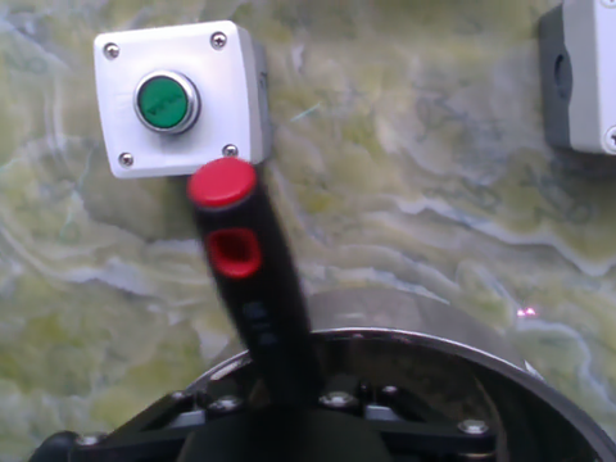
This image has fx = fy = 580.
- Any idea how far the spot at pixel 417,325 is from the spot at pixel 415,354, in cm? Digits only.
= 11.8
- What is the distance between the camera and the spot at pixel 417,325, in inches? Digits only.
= 9.2
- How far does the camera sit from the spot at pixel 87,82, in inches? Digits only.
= 13.8
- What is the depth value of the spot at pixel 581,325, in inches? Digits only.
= 13.8
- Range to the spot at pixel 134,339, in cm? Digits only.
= 37.9
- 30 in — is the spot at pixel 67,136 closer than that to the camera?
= yes
